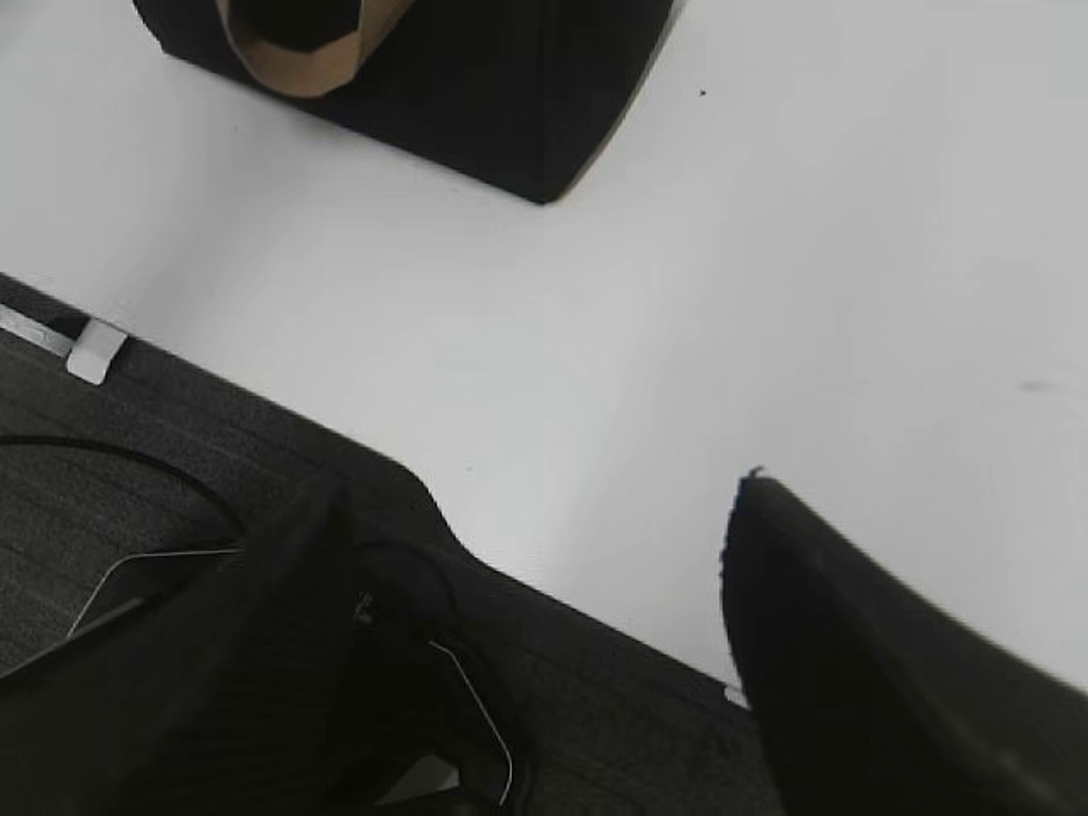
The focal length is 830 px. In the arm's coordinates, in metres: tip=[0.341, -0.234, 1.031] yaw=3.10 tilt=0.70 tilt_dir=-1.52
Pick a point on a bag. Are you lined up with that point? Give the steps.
Bag: at (495, 87)
Spot straight below the gripper: (572, 590)
Offset right in the picture ≈ -0.028 m
Offset up in the picture ≈ 0.210 m
Picture right, in the arm's axes = (cos(yaw), sin(yaw)) = (cos(3.10), sin(3.10)) = (-0.999, 0.042)
Picture up, in the arm's axes = (-sin(yaw), cos(yaw)) = (-0.042, -0.999)
Move = offset right × picture right + offset up × picture up = -0.028 × (-0.999, 0.042) + 0.210 × (-0.042, -0.999) = (0.019, -0.211) m
Target = tip + move = (0.341, -0.234) + (0.019, -0.211) = (0.360, -0.445) m
Length of the move = √(0.019² + (-0.211)²) = 0.212 m
Lined up (within 0.02 m)? 0.212 ≥ 0.02, so no
